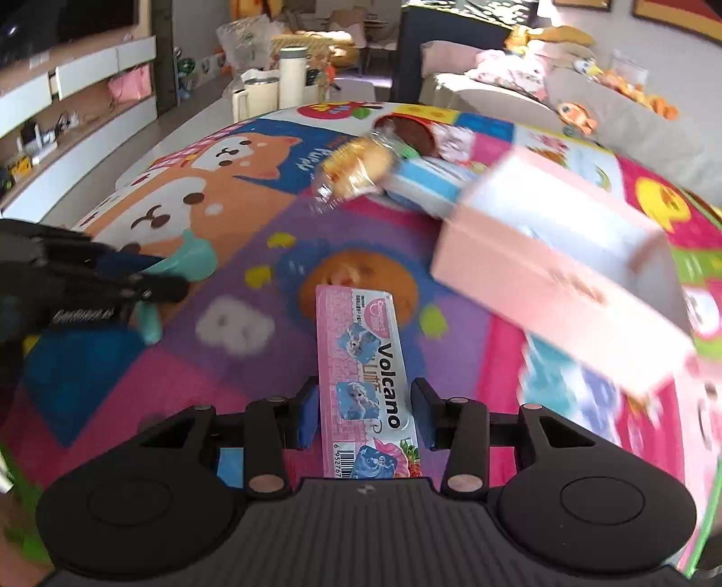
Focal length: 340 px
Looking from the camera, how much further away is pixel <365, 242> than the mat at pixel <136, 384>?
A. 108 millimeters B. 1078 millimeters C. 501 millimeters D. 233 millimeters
A.

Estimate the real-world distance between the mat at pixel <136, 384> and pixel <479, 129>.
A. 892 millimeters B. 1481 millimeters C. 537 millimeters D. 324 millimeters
C.

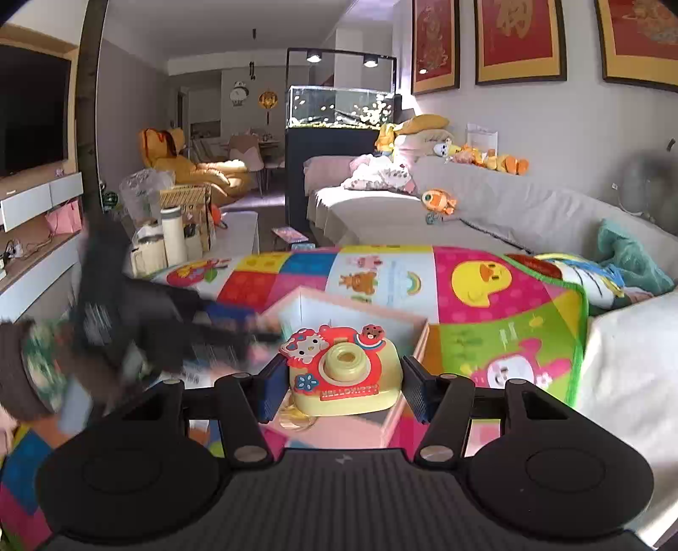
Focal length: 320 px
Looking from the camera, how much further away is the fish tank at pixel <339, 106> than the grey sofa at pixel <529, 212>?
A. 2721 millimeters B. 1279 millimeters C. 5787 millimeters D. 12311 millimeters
B.

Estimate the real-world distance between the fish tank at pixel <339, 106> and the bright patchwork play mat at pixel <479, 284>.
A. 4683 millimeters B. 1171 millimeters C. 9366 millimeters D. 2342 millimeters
D.

